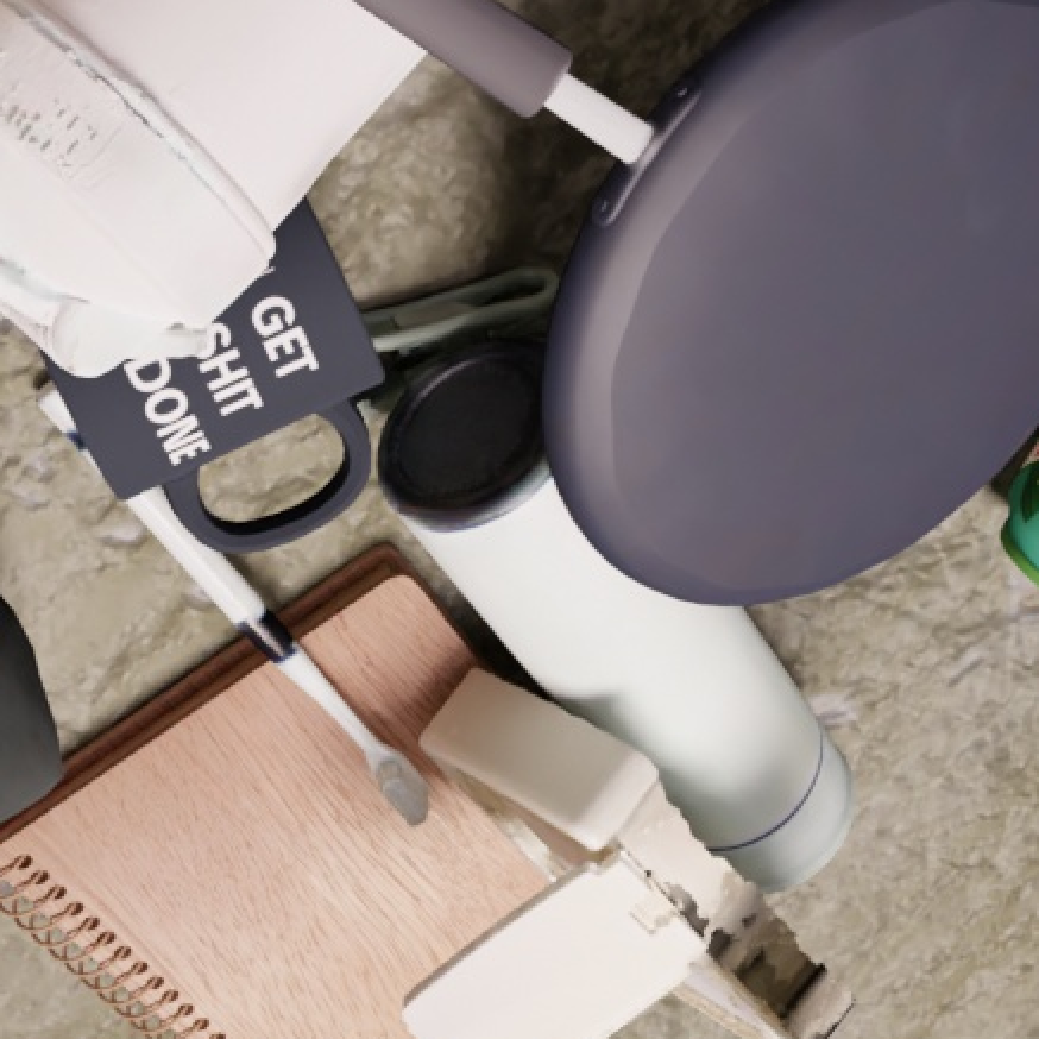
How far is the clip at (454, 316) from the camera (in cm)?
63.8
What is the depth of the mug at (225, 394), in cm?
58.7
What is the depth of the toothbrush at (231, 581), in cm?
64.8
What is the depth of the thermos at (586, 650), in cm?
67.3
